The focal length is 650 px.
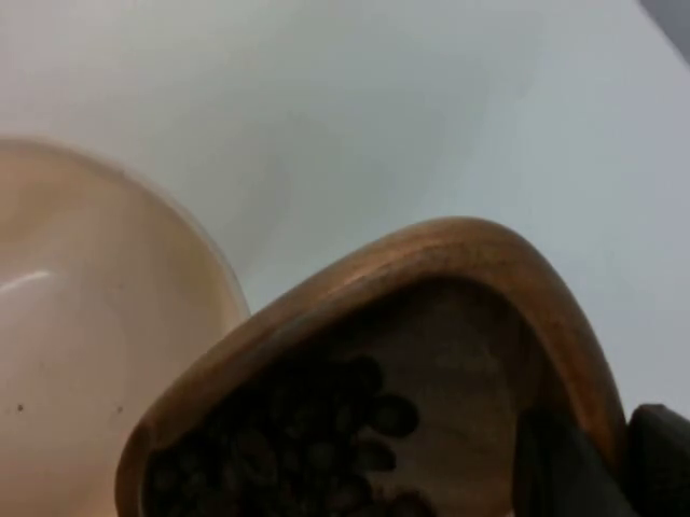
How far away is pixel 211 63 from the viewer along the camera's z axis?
35.1 cm

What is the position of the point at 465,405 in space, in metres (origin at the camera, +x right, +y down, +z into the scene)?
(0.023, 0.024, 0.123)

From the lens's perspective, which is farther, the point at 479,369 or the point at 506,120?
the point at 506,120

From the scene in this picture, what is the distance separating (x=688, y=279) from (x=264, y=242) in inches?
11.38

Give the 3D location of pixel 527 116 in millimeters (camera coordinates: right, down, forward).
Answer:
(114, -100, 410)

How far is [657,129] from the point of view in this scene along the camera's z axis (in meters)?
0.441

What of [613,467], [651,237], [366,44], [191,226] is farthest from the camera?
[651,237]

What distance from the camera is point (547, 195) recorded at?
0.413 m

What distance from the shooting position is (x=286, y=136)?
36.2cm

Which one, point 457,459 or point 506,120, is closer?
point 457,459

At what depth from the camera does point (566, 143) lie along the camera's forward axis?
16.47 inches

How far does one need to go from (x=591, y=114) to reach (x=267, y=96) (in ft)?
0.690

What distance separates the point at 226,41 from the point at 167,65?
0.035 meters

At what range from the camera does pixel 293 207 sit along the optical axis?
1.190 ft

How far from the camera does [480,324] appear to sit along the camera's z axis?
0.375ft

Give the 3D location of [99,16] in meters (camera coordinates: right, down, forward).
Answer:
(-0.123, -0.132, 0.335)

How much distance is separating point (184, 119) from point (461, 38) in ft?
0.569

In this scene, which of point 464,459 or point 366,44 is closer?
point 464,459

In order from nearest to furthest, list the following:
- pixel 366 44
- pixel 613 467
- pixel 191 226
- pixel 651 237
pixel 613 467
pixel 191 226
pixel 366 44
pixel 651 237

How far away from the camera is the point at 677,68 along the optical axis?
44.7 centimetres

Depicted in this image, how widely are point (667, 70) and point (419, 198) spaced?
204 mm

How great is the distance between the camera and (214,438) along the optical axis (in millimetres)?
121

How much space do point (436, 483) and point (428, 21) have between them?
326 millimetres
